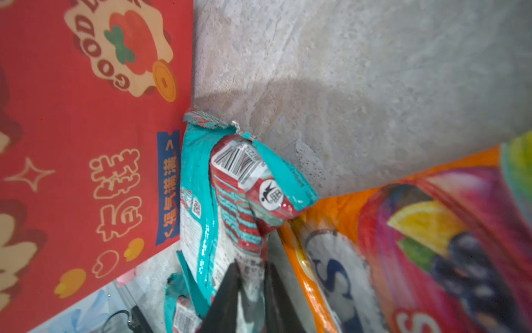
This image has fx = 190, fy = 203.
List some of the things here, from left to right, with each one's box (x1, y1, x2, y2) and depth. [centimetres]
1. red paper box: [0, 0, 193, 333], 10.5 cm
2. orange candy bag: [279, 132, 532, 333], 5.9 cm

